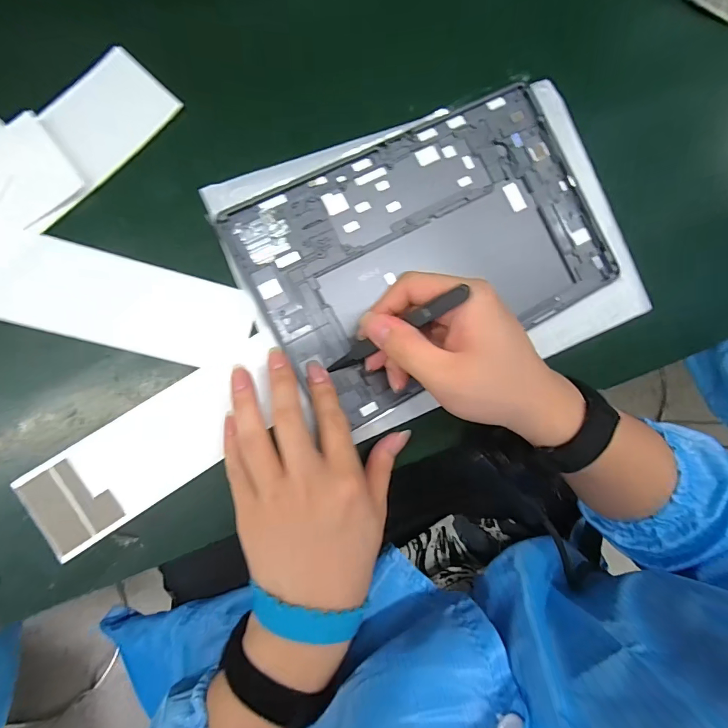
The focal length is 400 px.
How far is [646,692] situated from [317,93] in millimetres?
489

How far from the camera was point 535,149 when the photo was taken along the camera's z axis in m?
0.312

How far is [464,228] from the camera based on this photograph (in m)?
0.298

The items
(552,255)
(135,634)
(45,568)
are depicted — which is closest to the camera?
(45,568)

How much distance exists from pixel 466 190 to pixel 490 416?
173mm

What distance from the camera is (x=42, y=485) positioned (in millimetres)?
246

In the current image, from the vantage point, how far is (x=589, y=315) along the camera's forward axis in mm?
311

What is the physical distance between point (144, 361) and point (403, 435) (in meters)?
0.174

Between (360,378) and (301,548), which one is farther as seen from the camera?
(360,378)

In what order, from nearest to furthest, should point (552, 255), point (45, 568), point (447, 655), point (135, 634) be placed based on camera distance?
point (447, 655) < point (45, 568) < point (552, 255) < point (135, 634)

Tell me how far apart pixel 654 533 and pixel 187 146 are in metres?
0.409

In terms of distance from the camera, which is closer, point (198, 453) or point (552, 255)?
point (198, 453)

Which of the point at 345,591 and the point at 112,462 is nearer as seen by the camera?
the point at 345,591

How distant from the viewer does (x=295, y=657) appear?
0.228 m

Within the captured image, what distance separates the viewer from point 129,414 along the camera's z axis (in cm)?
25.5

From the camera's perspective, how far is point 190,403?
0.262m

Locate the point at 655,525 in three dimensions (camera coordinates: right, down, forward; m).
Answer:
(0.195, 0.108, 0.270)

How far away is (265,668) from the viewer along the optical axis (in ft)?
0.729

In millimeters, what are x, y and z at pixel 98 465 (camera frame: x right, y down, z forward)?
(-166, 64, 253)

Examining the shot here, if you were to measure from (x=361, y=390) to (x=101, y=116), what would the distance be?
0.246 meters

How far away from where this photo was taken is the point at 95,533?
0.249m

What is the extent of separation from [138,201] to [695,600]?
40.4 centimetres

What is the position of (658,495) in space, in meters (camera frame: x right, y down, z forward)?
(0.189, 0.084, 0.258)
